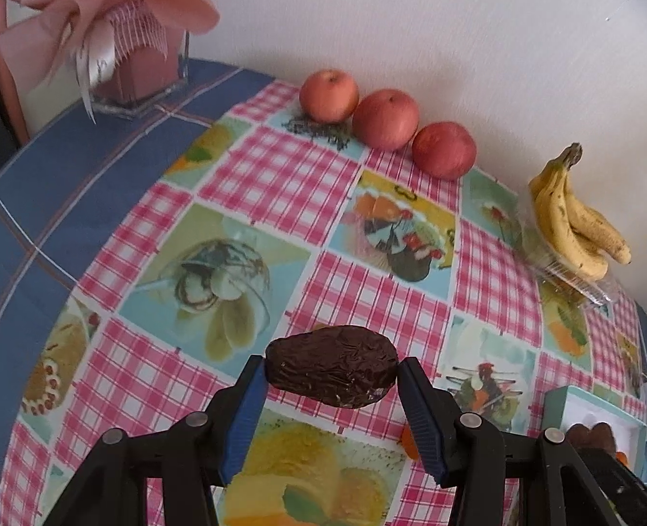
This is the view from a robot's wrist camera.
Between the tablecloth at (276,184) and the avocado at (333,372), the one more in the foreground is the avocado.
The surface at (239,189) lies at roughly 0.26 meters from the camera.
Depth comparison of the surface at (481,264) and the surface at (171,94): the farther is the surface at (171,94).
The image puts the surface at (556,265) at a depth of 0.26 meters.
The surface at (432,126) appears at a camera distance of 0.31 meters.
The surface at (430,490) sits 0.16 meters from the camera.
